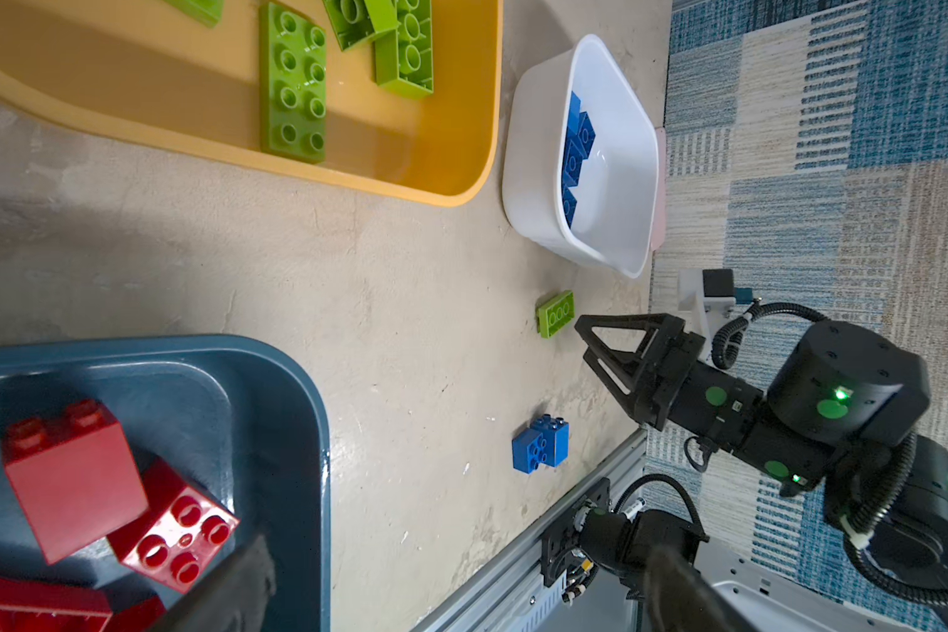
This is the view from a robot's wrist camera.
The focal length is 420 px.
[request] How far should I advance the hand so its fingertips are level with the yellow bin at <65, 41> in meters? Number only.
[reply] 0.122
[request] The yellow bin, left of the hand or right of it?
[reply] left
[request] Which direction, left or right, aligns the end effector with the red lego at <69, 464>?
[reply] left
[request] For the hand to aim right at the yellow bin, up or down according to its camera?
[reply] up
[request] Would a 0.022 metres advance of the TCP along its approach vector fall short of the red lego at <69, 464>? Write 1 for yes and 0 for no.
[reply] 1
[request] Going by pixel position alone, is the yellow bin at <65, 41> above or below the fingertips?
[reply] above
